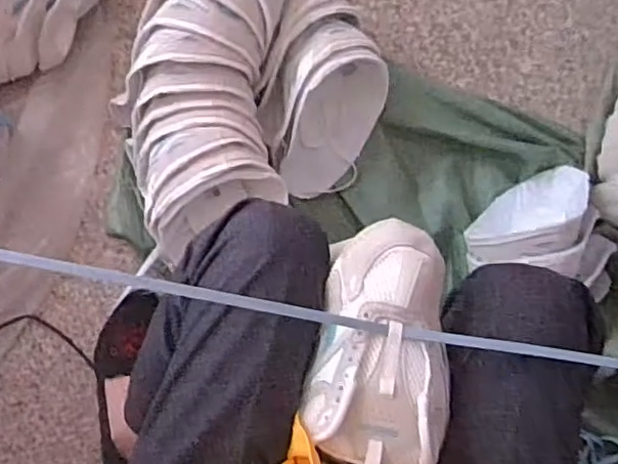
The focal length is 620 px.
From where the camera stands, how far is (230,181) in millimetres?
828

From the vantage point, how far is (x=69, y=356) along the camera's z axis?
85.5 cm

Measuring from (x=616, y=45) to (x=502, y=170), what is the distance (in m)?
0.282

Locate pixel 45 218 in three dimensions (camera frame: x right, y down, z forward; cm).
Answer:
(-38.8, -1.9, 88.8)

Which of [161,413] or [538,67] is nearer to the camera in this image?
[161,413]

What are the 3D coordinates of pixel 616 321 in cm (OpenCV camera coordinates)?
(43.5, 12.9, 91.2)

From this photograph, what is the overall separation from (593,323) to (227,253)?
322mm

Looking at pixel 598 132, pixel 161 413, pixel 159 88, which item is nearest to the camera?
pixel 161 413

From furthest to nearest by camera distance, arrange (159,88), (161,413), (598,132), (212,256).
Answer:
(598,132) → (159,88) → (212,256) → (161,413)

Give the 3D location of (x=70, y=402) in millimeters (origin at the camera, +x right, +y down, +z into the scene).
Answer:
(-342, 242, 844)

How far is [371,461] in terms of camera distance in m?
0.461

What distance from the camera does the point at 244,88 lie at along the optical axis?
857 mm

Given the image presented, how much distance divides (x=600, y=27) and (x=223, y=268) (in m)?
0.870

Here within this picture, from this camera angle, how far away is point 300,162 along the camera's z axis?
95.6 centimetres

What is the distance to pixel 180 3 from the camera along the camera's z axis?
2.643 feet

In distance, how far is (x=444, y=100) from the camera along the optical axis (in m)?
1.008

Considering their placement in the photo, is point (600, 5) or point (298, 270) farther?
point (600, 5)

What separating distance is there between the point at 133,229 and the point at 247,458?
0.484 metres

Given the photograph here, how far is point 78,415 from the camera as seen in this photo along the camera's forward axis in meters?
0.841

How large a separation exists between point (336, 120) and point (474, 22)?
0.303 meters

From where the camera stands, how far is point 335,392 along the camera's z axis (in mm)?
471

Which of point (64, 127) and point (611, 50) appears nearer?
point (64, 127)

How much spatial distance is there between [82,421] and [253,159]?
0.439m
